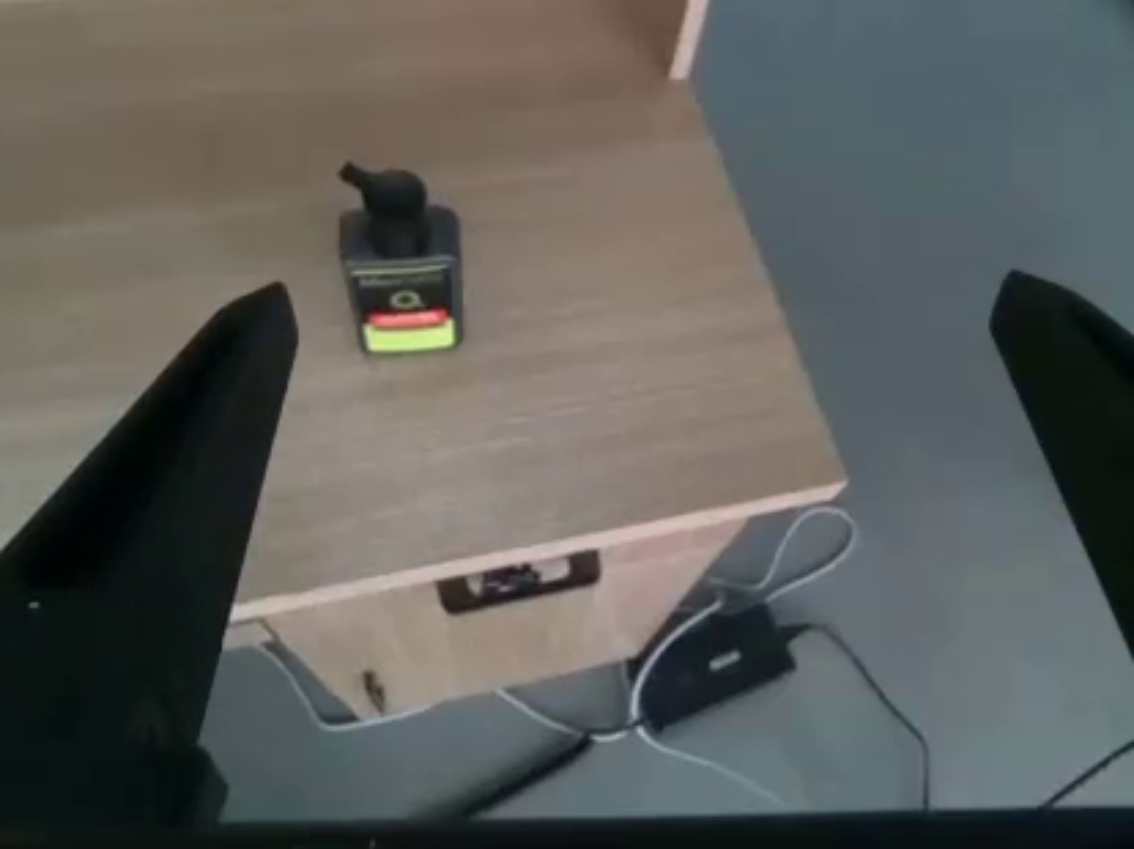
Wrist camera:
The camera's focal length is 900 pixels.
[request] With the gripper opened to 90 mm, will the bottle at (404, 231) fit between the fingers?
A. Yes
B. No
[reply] A. Yes
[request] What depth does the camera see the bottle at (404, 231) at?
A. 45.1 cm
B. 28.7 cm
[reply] A. 45.1 cm
